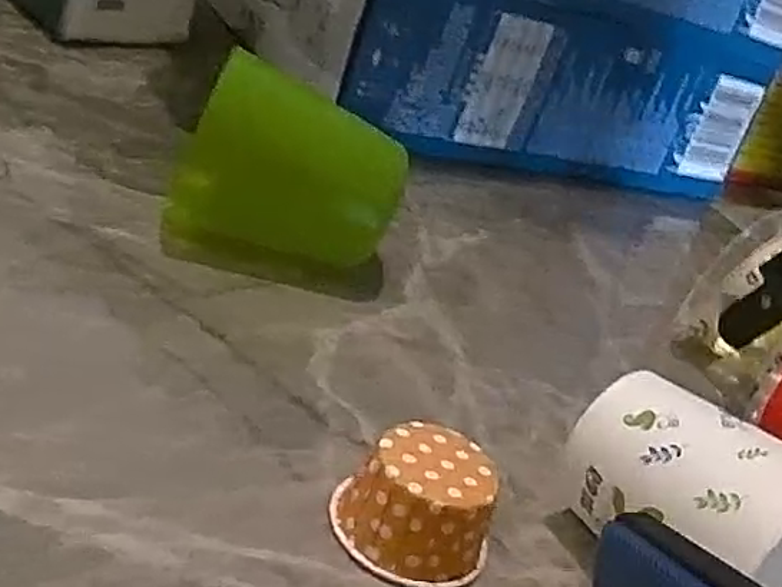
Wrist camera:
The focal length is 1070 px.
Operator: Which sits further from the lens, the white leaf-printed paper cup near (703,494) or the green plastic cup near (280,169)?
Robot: the green plastic cup
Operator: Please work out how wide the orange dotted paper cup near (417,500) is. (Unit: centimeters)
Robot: 4.6 centimeters
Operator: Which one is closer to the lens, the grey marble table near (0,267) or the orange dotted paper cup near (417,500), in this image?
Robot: the orange dotted paper cup
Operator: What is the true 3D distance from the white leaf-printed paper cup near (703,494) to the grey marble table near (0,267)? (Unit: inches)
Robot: 9.7 inches
